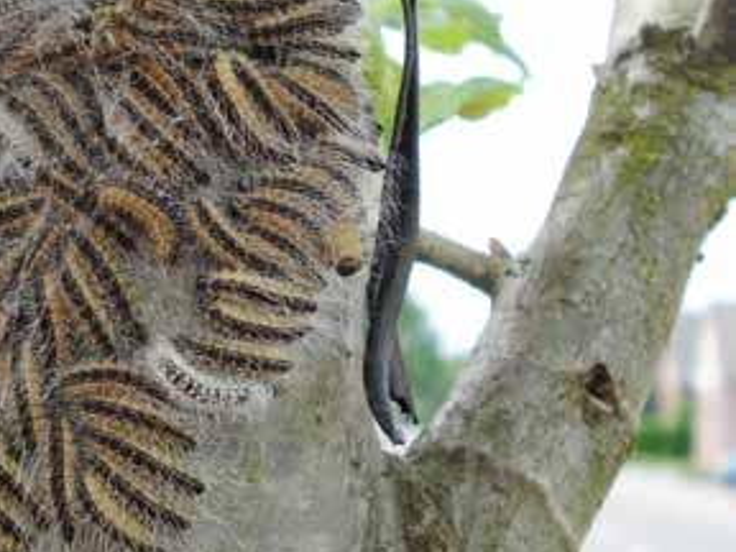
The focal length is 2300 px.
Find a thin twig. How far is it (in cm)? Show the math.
Position in the image: (463, 261)
Endpoints: (417, 244), (502, 277)
Apparent span = √((502 − 417)² + (277 − 244)²) = 91 px
True span ≈ 2.0 cm
Depth = focal length × true span ÷ apparent span = 2300 × 2.0 ÷ 91 = 50.5 cm
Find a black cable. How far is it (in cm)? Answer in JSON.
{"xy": [402, 131], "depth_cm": 44.7}
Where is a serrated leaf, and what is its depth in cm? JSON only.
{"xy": [445, 21], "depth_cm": 56.3}
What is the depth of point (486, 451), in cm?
44.1
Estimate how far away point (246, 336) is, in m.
0.400
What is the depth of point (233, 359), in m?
0.399
